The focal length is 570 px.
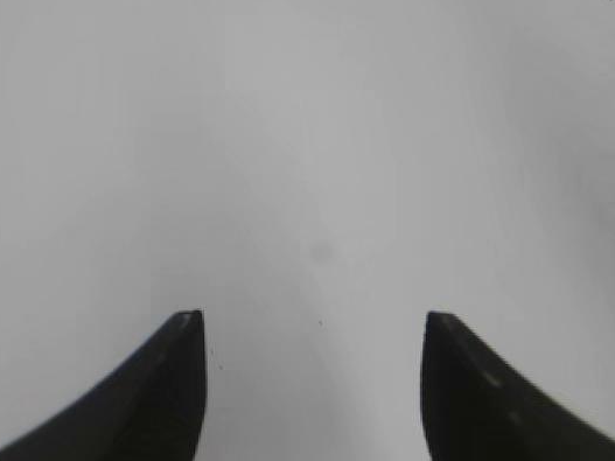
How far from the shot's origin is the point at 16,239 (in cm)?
39.5

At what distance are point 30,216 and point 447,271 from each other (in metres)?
0.286

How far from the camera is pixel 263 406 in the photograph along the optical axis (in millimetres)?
354

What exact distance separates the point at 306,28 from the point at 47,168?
0.713ft

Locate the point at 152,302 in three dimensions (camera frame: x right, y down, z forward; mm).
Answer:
(-101, 47, 376)

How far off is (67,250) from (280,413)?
0.180 metres

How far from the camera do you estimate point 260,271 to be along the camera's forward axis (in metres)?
0.379

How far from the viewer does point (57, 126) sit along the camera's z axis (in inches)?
16.57

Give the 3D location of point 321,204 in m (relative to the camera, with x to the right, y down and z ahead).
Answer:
(0.010, -0.018, 0.390)

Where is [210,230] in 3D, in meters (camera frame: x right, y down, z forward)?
(-0.066, 0.000, 0.389)

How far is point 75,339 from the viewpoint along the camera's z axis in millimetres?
372

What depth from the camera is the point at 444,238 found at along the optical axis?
378 mm

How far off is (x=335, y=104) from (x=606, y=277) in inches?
8.29

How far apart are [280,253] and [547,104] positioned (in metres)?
0.214

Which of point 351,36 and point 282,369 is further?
point 351,36

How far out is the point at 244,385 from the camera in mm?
358

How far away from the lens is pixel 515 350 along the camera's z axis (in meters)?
0.356

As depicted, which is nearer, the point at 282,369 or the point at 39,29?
the point at 282,369

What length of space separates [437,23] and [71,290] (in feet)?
1.059

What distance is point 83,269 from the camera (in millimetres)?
386
